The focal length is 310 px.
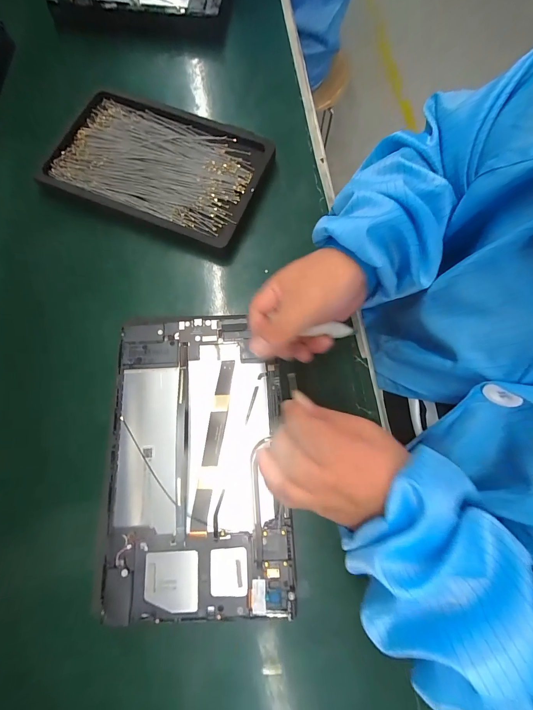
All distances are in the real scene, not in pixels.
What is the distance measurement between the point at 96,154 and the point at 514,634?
0.524 m

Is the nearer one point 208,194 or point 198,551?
point 198,551

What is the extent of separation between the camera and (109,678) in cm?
26.2

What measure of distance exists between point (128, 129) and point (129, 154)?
0.126 feet

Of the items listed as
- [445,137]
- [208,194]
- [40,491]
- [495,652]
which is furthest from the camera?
[208,194]

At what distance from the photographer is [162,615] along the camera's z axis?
0.245m

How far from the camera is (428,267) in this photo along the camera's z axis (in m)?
0.235

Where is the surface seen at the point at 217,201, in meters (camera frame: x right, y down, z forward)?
(-0.055, -0.176, 0.336)

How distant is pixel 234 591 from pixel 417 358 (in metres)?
0.237

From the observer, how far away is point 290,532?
259 millimetres

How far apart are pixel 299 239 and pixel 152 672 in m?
0.415

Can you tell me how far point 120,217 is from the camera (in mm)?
326

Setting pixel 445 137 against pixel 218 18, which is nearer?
pixel 445 137

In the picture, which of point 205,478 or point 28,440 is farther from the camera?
point 28,440

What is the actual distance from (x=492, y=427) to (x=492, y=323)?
2.87 inches

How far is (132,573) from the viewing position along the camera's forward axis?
25.0 centimetres

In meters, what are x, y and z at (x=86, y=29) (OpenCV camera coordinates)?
(-0.259, -0.468, 0.406)

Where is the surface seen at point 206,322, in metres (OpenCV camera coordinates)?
(-0.058, -0.032, 0.291)

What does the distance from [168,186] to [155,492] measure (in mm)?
317

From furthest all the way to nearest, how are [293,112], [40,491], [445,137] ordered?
[293,112]
[40,491]
[445,137]

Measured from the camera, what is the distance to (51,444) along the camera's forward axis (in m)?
0.306

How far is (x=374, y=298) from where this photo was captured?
259mm

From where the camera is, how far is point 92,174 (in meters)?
0.339
